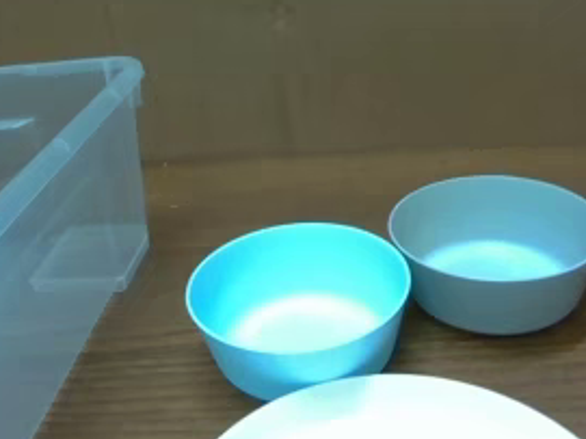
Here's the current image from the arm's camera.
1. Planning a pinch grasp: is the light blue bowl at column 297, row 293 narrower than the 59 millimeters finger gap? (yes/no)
No
